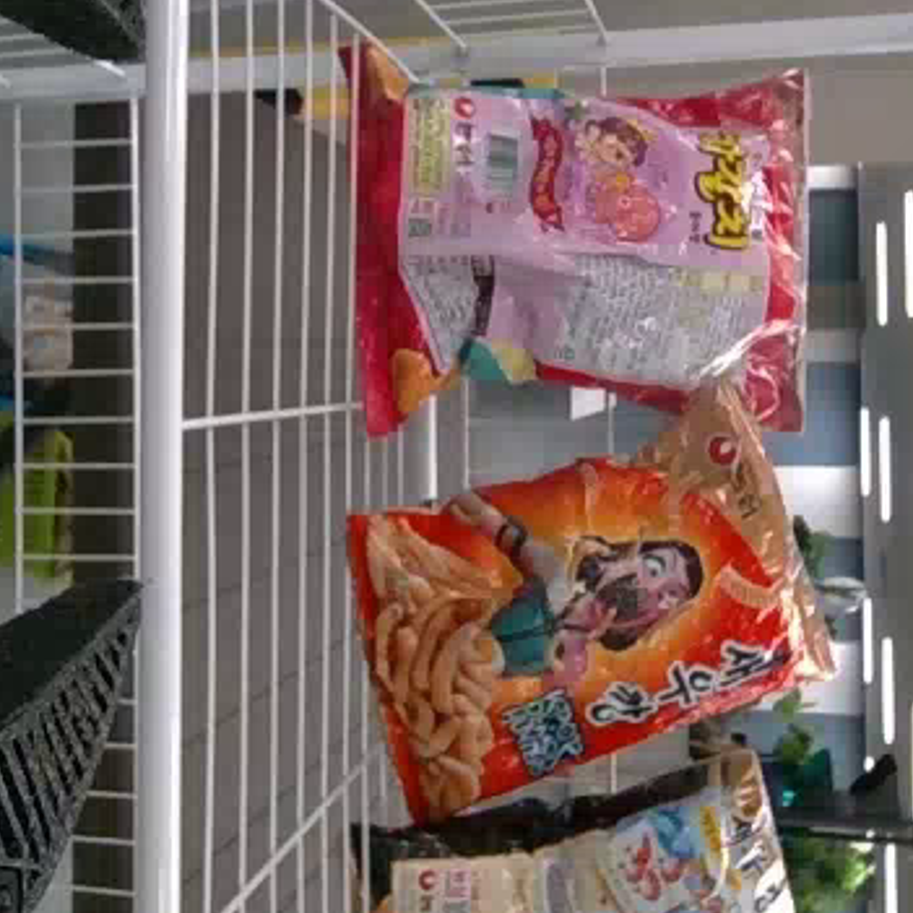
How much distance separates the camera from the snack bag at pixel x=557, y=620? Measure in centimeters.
44.2
